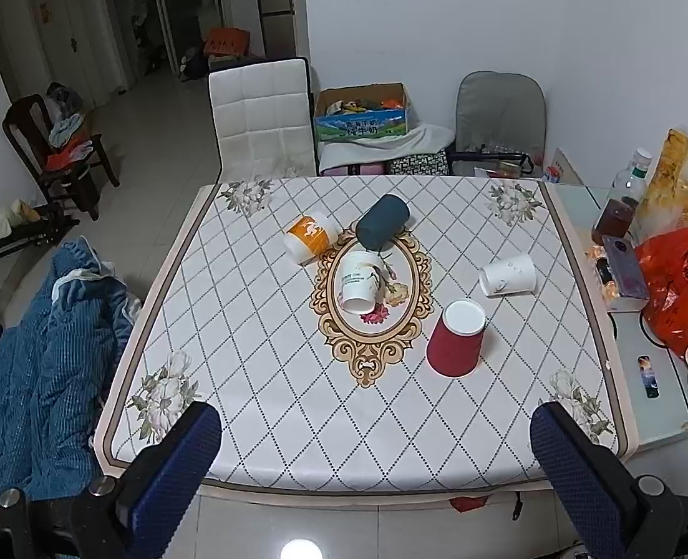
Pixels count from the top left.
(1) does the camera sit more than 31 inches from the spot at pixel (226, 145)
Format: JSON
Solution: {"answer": true}
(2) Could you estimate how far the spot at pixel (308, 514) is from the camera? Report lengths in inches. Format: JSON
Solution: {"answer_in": 41.3}
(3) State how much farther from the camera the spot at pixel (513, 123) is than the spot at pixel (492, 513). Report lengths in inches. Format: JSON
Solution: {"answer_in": 15.4}
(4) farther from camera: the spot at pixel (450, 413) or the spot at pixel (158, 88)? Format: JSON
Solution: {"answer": "spot at pixel (158, 88)"}
